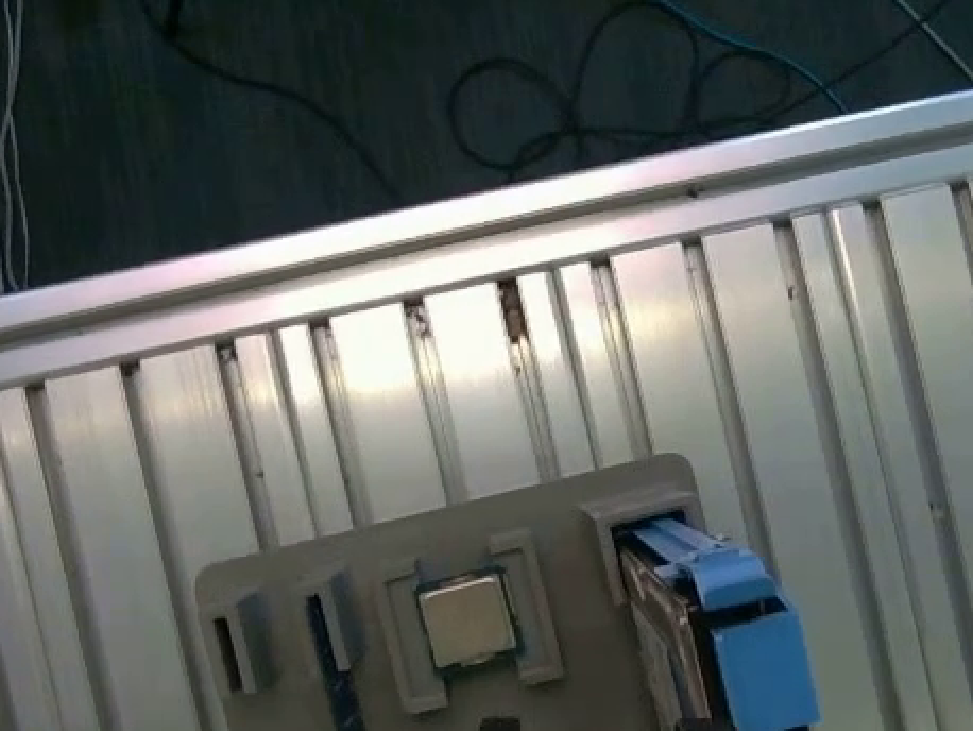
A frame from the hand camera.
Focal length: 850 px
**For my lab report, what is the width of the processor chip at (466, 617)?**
~3.5 cm

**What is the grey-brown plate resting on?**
It is resting on a silver, grooved metal surface.

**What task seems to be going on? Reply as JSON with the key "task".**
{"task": "assembling or sorting computer parts in a holder"}

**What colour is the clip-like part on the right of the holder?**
Light blue

